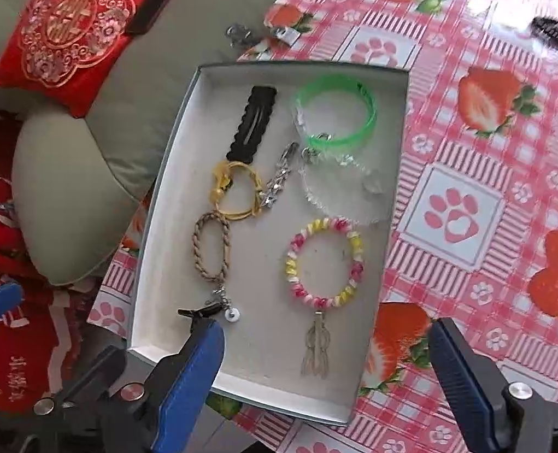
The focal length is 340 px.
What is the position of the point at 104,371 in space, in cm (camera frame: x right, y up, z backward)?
(-8.7, -6.7, -13.6)

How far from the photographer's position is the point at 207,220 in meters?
0.311

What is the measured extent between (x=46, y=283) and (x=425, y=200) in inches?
33.26

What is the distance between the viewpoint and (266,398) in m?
0.252

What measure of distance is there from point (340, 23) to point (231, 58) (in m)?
0.224

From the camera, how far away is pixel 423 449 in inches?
8.65

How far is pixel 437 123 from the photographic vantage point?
0.878 ft

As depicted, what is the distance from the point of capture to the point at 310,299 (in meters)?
0.264

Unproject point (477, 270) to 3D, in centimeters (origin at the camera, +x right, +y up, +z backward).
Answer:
(15.8, -3.5, -23.5)

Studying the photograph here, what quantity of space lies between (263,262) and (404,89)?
0.630ft

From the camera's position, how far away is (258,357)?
27.5cm

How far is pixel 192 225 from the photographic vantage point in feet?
1.037

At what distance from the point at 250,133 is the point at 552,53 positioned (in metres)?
0.339

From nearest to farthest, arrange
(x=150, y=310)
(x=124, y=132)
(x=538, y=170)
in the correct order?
(x=538, y=170) → (x=150, y=310) → (x=124, y=132)

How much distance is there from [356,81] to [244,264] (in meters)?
0.191

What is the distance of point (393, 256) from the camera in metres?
0.260

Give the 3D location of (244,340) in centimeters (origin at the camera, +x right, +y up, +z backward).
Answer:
(-3.2, -9.9, -28.1)

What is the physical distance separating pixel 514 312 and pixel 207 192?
0.966ft

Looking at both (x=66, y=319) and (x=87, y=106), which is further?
(x=66, y=319)

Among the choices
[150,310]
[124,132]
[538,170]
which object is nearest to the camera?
[538,170]

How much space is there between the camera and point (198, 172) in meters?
0.325

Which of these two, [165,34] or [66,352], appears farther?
[66,352]

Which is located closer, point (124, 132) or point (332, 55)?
point (332, 55)
